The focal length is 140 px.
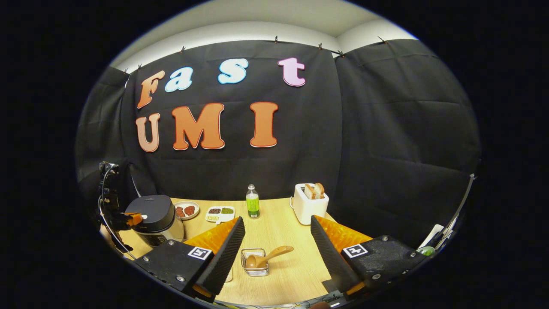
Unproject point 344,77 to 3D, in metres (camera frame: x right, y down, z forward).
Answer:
(0.517, -0.685, 0.767)

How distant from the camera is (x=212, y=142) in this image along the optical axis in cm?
77.4

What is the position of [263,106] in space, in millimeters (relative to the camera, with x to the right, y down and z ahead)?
(-79, -360, 783)

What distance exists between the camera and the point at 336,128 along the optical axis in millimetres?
893

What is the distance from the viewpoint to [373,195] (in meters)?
0.656

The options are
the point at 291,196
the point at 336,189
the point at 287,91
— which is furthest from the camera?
the point at 336,189

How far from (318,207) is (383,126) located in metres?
0.619

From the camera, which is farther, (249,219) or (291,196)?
(291,196)

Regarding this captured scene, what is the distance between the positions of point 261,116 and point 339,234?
0.805 m

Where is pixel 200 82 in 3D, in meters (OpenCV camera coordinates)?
(-0.494, -0.560, 0.658)

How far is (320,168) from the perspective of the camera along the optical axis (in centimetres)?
93.9

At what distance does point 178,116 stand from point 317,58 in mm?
1112

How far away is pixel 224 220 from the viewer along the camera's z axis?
0.594 m

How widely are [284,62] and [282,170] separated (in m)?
0.861

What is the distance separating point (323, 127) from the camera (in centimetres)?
87.7

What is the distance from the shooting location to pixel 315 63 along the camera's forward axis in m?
0.761

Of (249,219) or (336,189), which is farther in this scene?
(336,189)

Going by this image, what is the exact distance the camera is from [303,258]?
35.0cm

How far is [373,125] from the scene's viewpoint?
64.5 centimetres

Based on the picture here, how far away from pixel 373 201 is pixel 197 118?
1.241 meters

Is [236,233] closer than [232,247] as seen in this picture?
No

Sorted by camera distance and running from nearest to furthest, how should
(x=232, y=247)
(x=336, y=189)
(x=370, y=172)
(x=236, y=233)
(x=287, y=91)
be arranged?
(x=232, y=247)
(x=236, y=233)
(x=370, y=172)
(x=287, y=91)
(x=336, y=189)

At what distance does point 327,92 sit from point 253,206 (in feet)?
3.125
